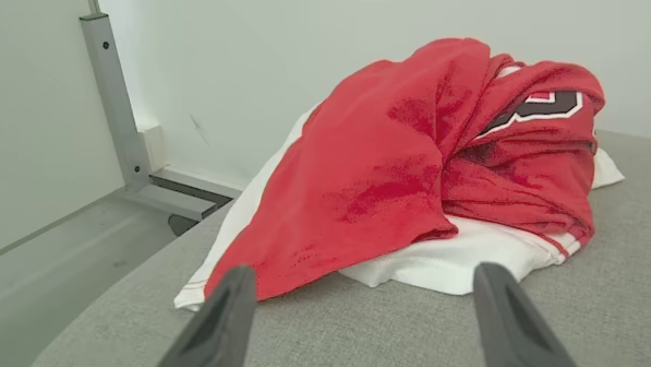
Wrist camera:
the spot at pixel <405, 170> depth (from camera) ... 314 millimetres
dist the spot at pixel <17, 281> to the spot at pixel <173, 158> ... 368 millimetres
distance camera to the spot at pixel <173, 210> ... 1035 millimetres
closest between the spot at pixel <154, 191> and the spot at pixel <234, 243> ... The spot at pixel <234, 243>
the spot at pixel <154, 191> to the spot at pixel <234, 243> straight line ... 787 millimetres
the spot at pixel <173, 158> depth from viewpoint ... 1093 millimetres
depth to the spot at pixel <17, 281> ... 963 millimetres
